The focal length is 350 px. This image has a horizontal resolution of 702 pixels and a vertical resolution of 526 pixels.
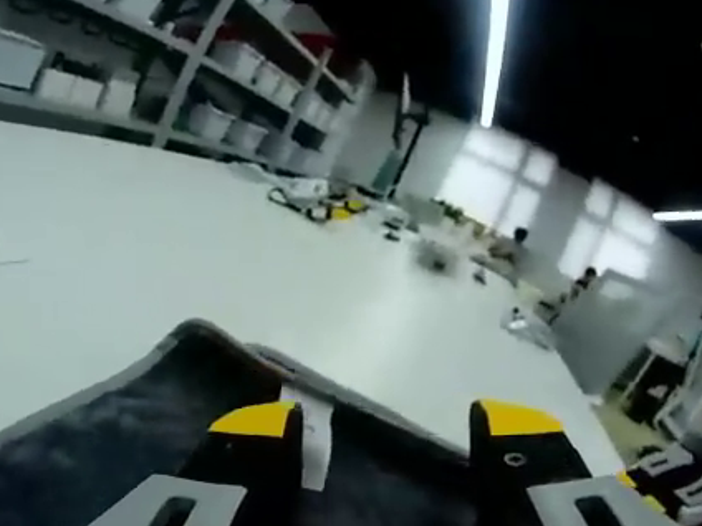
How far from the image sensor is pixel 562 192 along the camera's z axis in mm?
4942

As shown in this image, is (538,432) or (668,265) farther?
(668,265)

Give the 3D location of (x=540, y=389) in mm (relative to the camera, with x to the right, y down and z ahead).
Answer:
(250, 174, 402)

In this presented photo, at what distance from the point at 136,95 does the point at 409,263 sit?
2549 mm

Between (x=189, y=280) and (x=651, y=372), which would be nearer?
(x=189, y=280)

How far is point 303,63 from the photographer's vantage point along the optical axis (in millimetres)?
3086

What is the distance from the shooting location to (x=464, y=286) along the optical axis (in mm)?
891

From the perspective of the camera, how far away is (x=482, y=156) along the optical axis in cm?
532.3

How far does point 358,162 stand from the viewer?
17.981ft

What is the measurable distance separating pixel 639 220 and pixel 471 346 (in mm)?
6239

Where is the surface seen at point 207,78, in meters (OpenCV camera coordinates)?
(-1.345, -1.656, 2.713)

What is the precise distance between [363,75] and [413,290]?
472.4 cm

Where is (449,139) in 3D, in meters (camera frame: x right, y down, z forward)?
(1.624, -2.059, 5.463)

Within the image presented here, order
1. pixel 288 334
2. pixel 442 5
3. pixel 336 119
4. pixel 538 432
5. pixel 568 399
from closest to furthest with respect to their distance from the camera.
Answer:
pixel 538 432 < pixel 288 334 < pixel 568 399 < pixel 442 5 < pixel 336 119

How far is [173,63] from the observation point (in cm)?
225.5

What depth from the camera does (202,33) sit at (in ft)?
5.731

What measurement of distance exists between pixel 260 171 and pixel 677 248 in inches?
267.69

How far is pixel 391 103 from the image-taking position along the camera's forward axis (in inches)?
210.63

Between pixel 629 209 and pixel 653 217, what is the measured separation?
0.522 meters

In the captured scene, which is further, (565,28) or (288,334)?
(565,28)

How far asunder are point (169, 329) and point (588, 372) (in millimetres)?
902

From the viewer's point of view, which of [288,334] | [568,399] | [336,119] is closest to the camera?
[288,334]

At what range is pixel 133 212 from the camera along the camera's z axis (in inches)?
15.22
